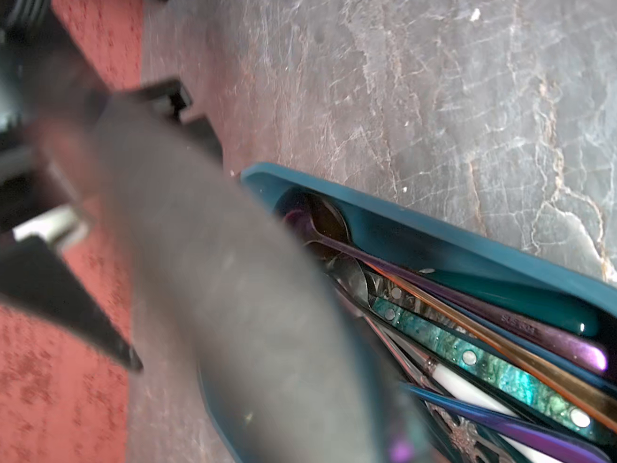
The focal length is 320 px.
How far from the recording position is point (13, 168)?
0.374ft

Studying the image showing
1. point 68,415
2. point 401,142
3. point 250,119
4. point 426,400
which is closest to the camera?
point 426,400

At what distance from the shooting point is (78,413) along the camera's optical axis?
1.712 ft

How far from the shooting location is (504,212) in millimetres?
149

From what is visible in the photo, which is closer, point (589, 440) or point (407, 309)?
point (589, 440)

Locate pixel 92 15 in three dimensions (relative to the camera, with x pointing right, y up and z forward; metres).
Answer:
(-0.303, 0.289, 0.499)

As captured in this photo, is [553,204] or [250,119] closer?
[553,204]

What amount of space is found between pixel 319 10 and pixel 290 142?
0.322 feet

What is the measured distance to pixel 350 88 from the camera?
0.226 metres

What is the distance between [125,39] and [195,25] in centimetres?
19.1

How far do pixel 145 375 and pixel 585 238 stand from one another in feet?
1.768

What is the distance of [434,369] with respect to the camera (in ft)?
0.503

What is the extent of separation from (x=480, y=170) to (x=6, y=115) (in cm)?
19.3

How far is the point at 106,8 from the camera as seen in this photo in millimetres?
508

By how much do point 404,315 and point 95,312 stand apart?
0.463ft

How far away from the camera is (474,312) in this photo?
0.467ft

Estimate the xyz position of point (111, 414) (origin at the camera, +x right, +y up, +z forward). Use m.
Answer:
(-0.307, -0.273, 0.550)

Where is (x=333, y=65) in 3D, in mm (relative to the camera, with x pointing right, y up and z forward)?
(20, 118, 239)

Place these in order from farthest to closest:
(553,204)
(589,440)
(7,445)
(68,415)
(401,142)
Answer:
(68,415) → (7,445) → (401,142) → (553,204) → (589,440)

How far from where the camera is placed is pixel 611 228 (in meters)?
0.118

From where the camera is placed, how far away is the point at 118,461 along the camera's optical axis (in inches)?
22.07

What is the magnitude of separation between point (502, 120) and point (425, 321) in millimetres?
106
